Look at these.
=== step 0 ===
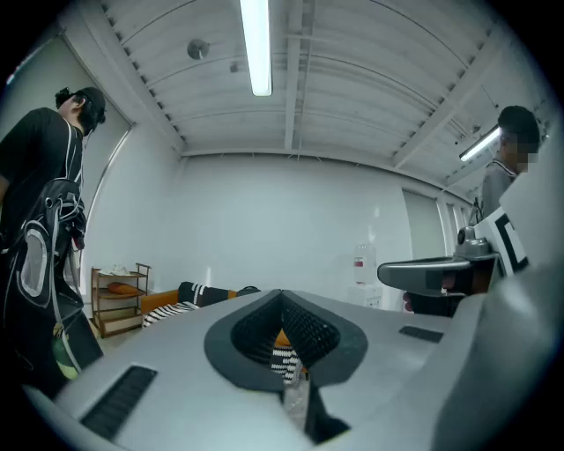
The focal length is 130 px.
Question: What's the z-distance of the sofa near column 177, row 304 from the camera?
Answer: 1.28 m

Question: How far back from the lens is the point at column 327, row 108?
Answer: 1.33 m

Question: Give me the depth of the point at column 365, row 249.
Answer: 1.41 m

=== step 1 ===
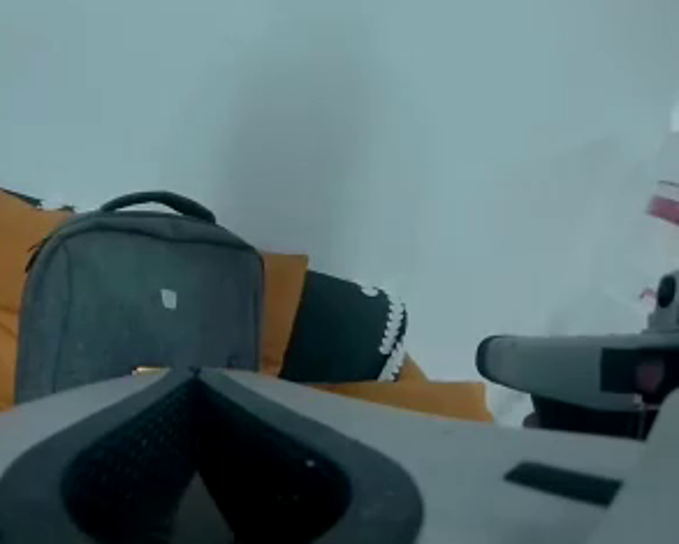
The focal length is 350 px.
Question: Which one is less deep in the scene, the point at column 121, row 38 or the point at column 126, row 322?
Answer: The point at column 126, row 322

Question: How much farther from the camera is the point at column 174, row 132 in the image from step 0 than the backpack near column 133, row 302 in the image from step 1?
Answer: 1.25 m

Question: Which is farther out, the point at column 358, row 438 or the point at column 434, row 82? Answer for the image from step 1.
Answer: The point at column 434, row 82

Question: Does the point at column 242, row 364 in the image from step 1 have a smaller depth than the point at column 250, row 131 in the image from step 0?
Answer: Yes

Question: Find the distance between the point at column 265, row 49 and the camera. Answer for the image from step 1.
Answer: 0.51 m

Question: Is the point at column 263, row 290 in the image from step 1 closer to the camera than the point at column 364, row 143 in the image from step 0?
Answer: Yes

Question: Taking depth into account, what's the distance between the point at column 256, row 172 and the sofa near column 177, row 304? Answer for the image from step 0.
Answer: 2.19 m

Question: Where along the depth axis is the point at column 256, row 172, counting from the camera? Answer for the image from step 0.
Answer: 2.00 m

